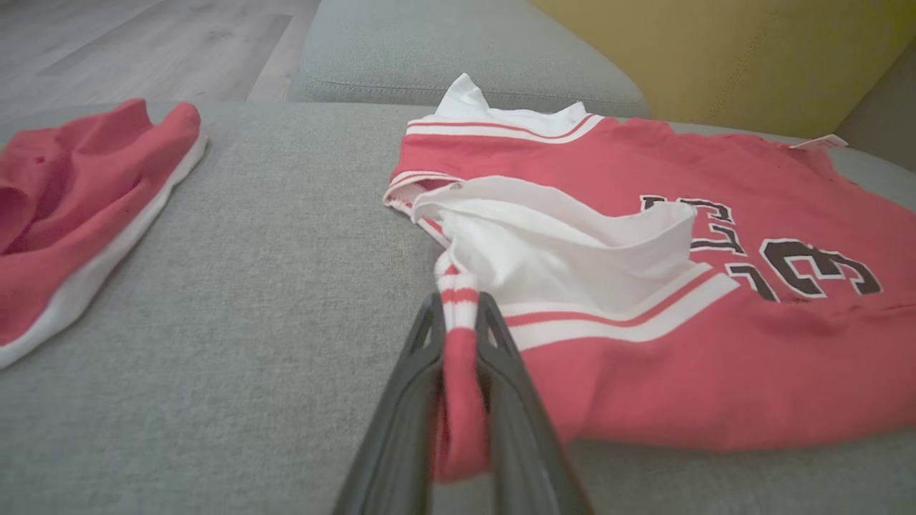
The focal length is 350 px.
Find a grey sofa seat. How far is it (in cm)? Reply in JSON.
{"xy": [389, 48], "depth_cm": 47.5}
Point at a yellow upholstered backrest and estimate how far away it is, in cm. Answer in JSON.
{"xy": [758, 65], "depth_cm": 46.5}
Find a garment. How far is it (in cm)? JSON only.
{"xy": [691, 265], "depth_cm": 16.2}
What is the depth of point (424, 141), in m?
0.237
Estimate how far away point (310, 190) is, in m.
0.200
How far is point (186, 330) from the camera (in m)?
0.134
